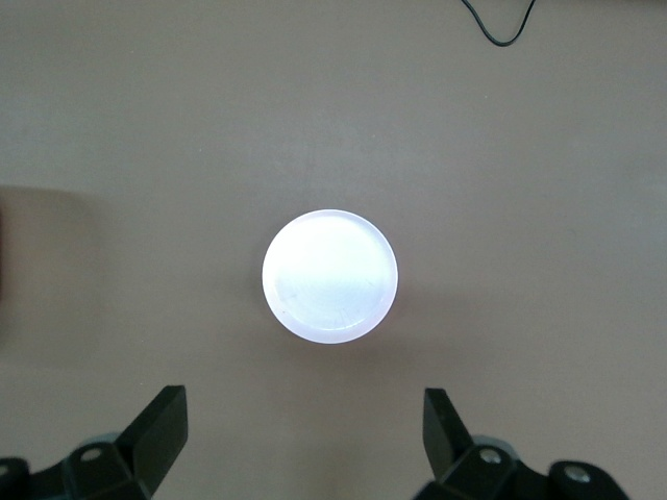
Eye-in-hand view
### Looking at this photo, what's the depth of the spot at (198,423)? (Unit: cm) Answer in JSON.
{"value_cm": 60}

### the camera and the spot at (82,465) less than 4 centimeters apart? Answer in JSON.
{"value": false}

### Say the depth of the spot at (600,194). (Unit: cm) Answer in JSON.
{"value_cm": 56}

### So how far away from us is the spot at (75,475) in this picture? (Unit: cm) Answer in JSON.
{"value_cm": 10}

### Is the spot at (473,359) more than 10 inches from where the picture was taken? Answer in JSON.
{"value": true}

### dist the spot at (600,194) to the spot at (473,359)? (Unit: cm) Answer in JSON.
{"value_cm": 29}

